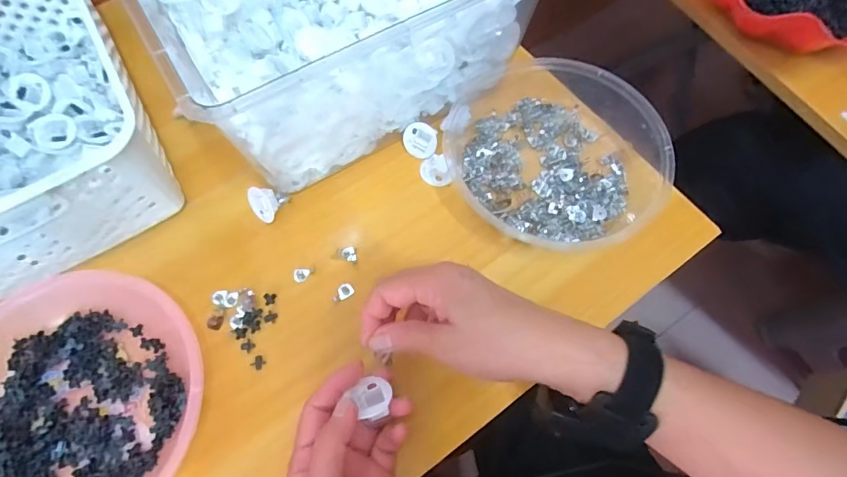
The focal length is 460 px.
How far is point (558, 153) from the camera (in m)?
0.382
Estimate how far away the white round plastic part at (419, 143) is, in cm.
43.0
